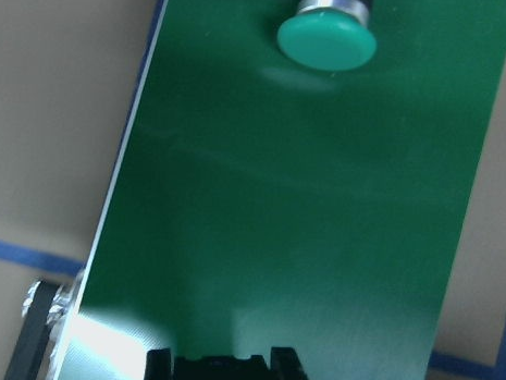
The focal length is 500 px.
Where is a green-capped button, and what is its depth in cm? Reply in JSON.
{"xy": [323, 39], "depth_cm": 20.4}
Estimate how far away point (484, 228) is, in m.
0.289
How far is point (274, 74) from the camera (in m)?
0.216
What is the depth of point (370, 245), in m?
0.214
